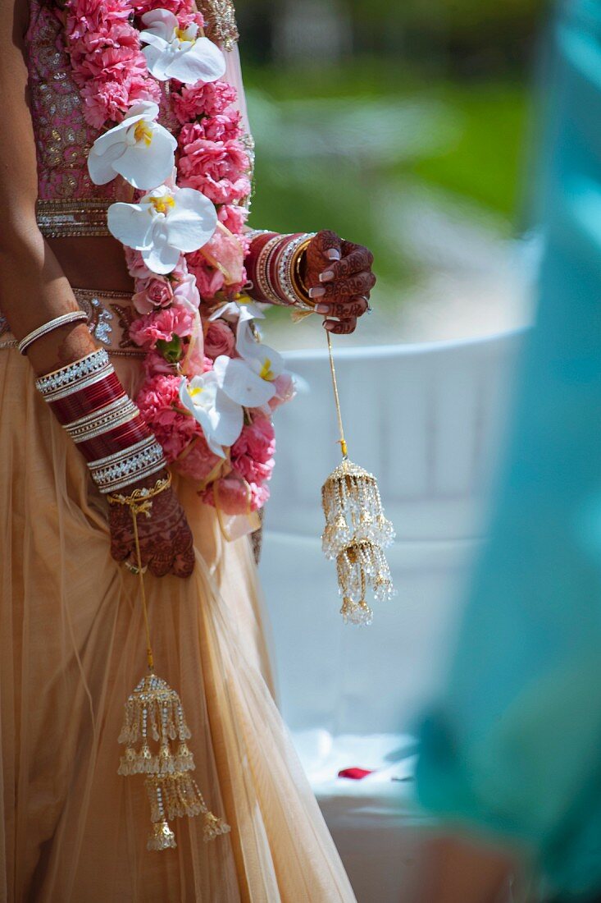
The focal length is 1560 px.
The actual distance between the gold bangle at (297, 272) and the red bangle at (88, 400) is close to 0.27 m.
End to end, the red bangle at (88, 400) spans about 0.06 m.
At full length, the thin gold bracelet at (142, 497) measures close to 0.06 m.
